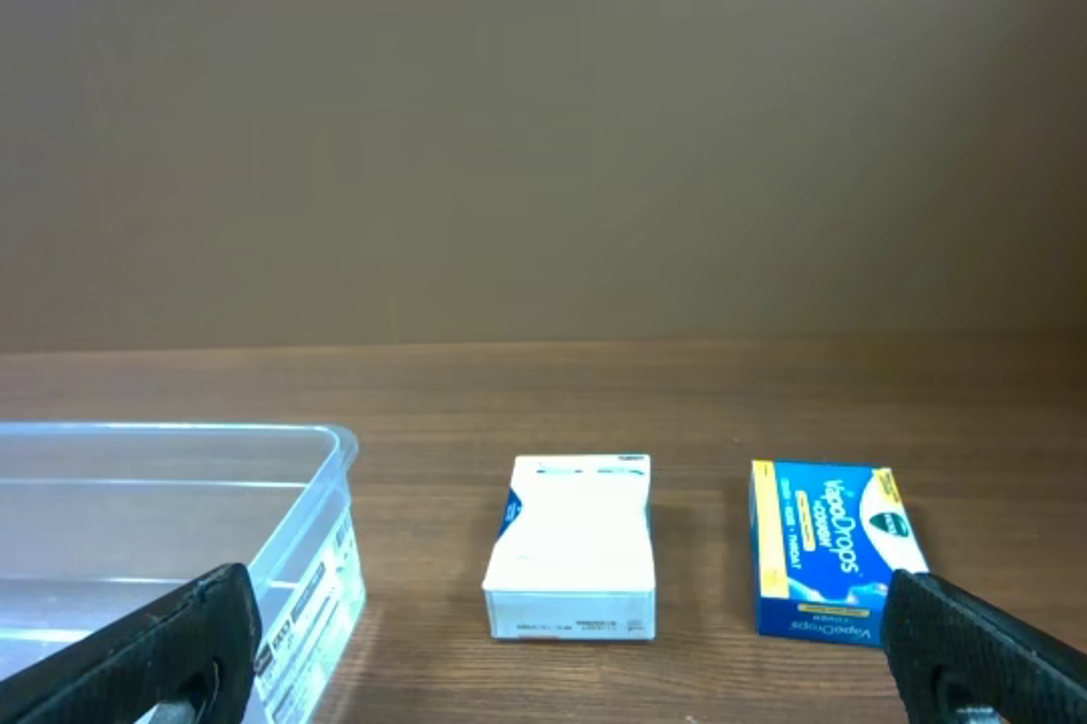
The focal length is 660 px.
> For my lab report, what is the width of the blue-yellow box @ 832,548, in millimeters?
81 millimeters
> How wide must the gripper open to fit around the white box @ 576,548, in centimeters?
7.7 centimeters
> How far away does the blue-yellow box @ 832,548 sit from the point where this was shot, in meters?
0.325 meters
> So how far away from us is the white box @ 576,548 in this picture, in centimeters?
31.8 centimeters
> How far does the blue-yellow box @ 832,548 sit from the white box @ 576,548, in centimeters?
12.8 centimeters
